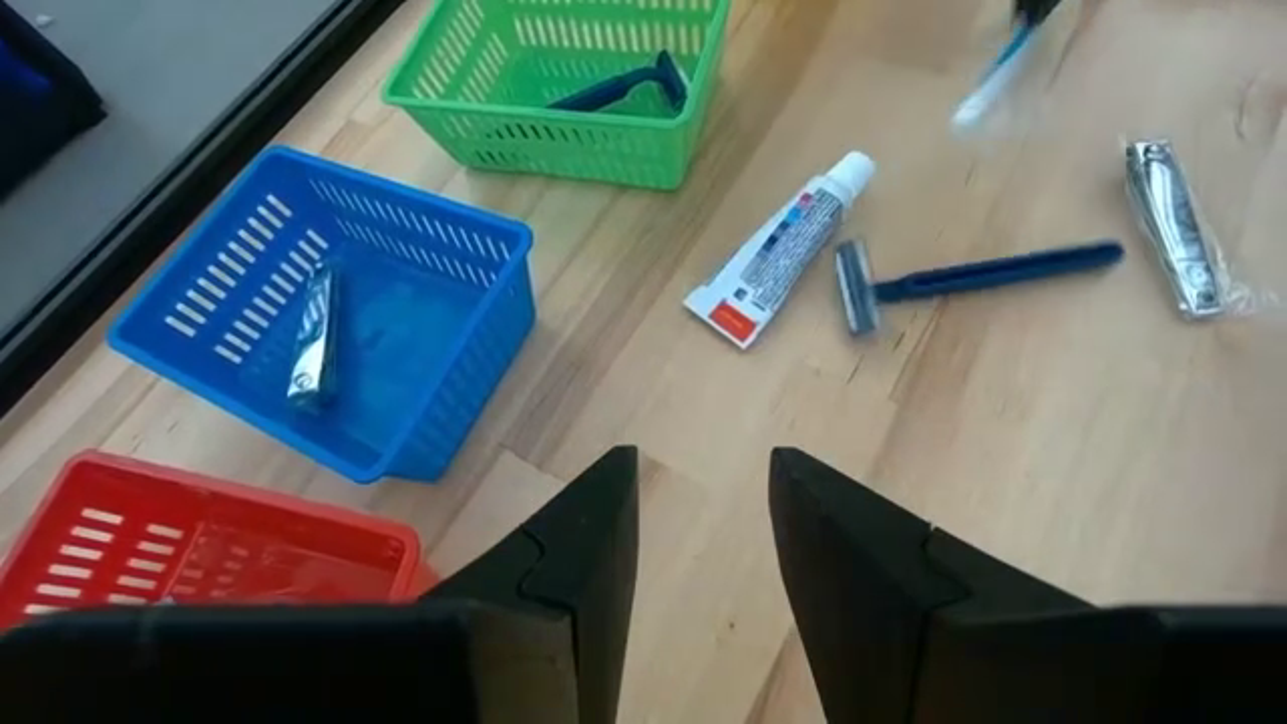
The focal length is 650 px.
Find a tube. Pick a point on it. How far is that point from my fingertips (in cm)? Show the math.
Where the fingertips would meet: at (709, 482), depth ~ 11.0 cm
Tube: at (781, 252), depth ~ 28.0 cm
Forward = object depth - fingertip depth = 28.0 - 11.0 = 17.0 cm
Right of the fingertips ~ 4.7 cm
Down from the fingertips ~ -6.9 cm
Straight-line distance = sqrt(forward**2 + right**2 + down**2) = sqrt(17.0**2 + 4.7**2 + (-6.9)**2) = 18.9 cm
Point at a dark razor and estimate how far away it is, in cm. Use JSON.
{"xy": [626, 89], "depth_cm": 33.9}
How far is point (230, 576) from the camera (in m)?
0.268
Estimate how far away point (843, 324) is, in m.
0.276
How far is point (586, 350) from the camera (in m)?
0.291
